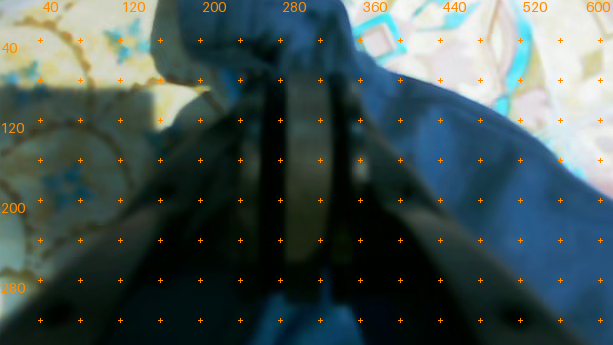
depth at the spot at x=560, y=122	0.153 m
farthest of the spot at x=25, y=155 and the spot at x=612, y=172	The spot at x=612, y=172
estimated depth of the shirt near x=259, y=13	0.128 m
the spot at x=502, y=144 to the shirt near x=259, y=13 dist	0.074 m
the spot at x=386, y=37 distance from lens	0.145 m
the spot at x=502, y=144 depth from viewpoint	0.147 m
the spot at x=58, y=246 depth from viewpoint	0.137 m
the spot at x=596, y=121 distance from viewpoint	0.155 m
